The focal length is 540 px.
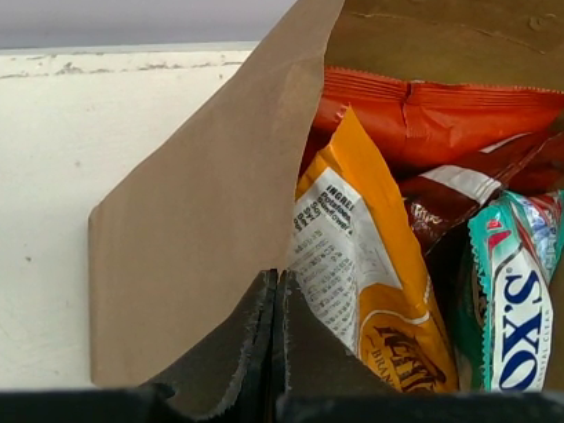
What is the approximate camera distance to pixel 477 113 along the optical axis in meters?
0.262

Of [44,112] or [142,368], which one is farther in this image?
[44,112]

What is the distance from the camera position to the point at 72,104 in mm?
433

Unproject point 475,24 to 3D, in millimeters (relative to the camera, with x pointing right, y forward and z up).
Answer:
(92, 246, 89)

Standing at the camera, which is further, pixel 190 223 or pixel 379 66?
pixel 379 66

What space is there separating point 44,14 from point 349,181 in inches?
14.34

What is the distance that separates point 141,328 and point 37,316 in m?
0.157

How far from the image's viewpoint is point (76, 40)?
1.511 ft

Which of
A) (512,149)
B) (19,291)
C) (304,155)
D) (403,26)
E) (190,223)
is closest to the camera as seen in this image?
(304,155)

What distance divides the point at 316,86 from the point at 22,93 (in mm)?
349

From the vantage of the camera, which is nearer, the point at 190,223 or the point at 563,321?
the point at 190,223

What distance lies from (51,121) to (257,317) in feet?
1.217

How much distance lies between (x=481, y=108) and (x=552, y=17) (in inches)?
2.10

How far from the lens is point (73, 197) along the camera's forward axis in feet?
1.356

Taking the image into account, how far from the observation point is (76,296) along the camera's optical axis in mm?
395

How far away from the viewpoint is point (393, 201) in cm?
17.4

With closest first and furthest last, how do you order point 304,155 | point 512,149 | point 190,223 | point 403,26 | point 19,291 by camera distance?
point 304,155 < point 190,223 < point 403,26 < point 512,149 < point 19,291

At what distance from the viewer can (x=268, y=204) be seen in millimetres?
150

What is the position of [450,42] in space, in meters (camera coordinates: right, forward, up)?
(0.082, 0.254, 0.083)

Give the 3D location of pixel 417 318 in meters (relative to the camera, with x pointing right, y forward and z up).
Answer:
(0.049, 0.194, -0.039)

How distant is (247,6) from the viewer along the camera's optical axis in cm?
48.0

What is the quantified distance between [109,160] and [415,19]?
28.0cm

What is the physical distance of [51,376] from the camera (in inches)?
14.77
